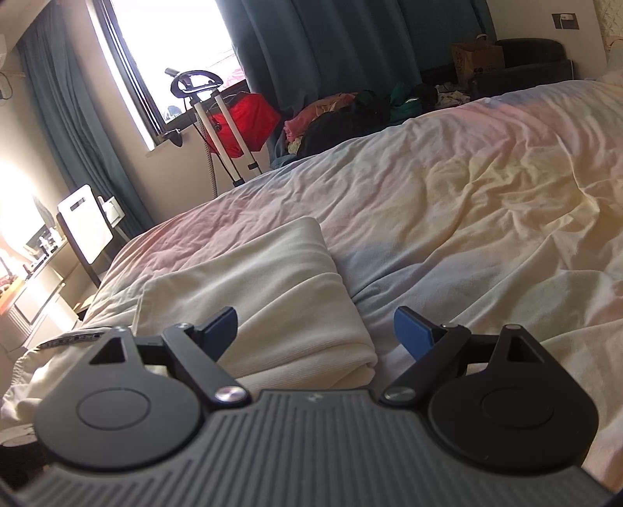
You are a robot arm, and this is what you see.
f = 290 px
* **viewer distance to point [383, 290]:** 11.0 inches
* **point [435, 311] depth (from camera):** 9.2 inches
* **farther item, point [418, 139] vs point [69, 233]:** point [69, 233]
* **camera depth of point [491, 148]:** 16.4 inches
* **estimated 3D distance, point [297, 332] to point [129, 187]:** 77.6 inches
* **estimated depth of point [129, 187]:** 65.3 inches
